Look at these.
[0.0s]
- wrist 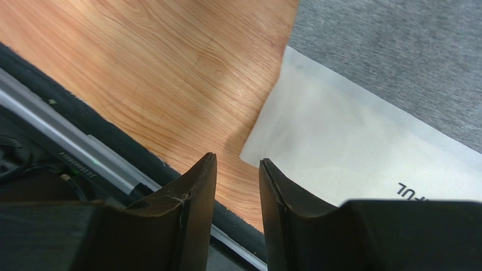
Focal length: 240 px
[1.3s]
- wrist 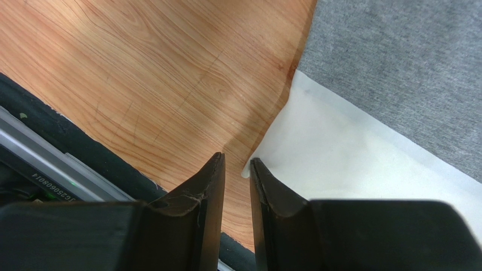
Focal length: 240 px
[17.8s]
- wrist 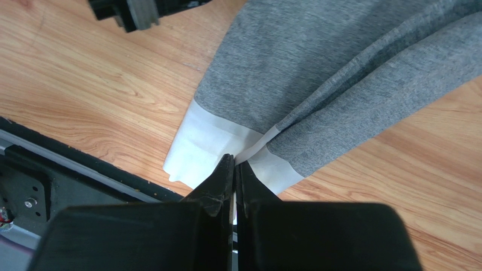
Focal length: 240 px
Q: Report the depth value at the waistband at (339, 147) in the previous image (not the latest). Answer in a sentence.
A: The camera depth at the waistband at (339, 147) in the previous image (not the latest) is 14.7 centimetres.
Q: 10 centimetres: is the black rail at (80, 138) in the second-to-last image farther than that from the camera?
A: yes
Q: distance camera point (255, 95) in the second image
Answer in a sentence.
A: In camera coordinates, point (255, 95) in the second image has a depth of 14.4 centimetres.
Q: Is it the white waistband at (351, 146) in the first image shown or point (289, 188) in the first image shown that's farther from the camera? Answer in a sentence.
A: Of the white waistband at (351, 146) in the first image shown and point (289, 188) in the first image shown, the one farther from the camera is the white waistband at (351, 146) in the first image shown.
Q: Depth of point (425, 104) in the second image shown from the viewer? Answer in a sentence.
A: The camera sees point (425, 104) in the second image shown at a depth of 13.4 centimetres.
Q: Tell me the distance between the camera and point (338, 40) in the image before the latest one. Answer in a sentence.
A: Point (338, 40) in the image before the latest one has a depth from the camera of 13.0 centimetres.
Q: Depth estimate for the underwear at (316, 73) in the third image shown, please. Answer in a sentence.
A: Seen from the camera, the underwear at (316, 73) in the third image shown lies at a depth of 14.2 centimetres.
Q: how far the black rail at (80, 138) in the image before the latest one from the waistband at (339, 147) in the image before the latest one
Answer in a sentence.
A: A straight line from the black rail at (80, 138) in the image before the latest one to the waistband at (339, 147) in the image before the latest one would be 18.3 centimetres long.
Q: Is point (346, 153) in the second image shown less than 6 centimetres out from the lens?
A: no
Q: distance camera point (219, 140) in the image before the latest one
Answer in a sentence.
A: Point (219, 140) in the image before the latest one has a depth from the camera of 15.5 centimetres.
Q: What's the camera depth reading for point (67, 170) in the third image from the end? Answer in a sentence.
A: The distance from the camera to point (67, 170) in the third image from the end is 19.3 centimetres.
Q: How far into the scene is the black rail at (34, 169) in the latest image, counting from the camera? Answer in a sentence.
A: Looking through the camera, the black rail at (34, 169) in the latest image is about 24.8 centimetres away.
